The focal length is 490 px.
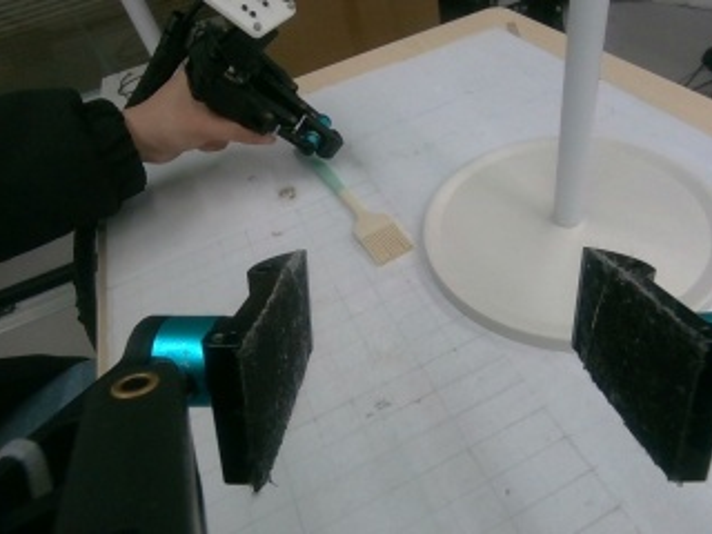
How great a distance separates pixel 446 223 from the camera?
1.181 feet

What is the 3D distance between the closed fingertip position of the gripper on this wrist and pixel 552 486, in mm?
176

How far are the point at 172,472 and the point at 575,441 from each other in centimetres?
24.2

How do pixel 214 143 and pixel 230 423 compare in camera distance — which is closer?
pixel 230 423

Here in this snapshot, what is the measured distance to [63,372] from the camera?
1.518ft

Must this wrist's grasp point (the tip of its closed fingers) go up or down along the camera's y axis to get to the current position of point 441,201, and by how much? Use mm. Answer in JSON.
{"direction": "up", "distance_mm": 58}

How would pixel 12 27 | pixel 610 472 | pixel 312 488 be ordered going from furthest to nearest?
pixel 12 27
pixel 312 488
pixel 610 472

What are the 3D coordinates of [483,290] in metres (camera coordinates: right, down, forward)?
(0.084, 0.015, 0.310)

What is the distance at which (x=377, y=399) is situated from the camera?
28.7 cm

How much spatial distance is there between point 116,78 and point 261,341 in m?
2.657

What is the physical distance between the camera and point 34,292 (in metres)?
1.492

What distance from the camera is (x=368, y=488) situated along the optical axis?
0.253 m

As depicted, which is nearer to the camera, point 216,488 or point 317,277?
point 216,488

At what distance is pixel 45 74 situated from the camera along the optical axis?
2.360 metres

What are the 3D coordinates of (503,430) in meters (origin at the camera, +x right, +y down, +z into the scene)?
(0.080, 0.088, 0.255)

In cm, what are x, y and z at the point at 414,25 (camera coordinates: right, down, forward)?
(23.3, -94.1, 186.4)

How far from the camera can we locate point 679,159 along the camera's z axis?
0.364 meters

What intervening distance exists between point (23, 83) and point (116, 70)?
0.400 meters

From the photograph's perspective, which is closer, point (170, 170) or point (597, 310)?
point (597, 310)

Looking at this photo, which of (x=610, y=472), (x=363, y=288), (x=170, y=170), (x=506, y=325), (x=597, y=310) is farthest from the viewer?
(x=170, y=170)

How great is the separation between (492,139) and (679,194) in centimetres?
16.7

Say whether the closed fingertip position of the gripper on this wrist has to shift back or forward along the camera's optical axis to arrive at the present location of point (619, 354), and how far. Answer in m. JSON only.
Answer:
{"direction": "back", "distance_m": 0.026}

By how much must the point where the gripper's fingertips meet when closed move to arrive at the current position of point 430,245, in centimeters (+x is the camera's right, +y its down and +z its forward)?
(3.7, -2.2, 23.6)

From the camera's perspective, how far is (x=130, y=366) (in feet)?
0.232

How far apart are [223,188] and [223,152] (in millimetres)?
69

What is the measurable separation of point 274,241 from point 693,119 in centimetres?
38.3

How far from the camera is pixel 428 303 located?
326mm
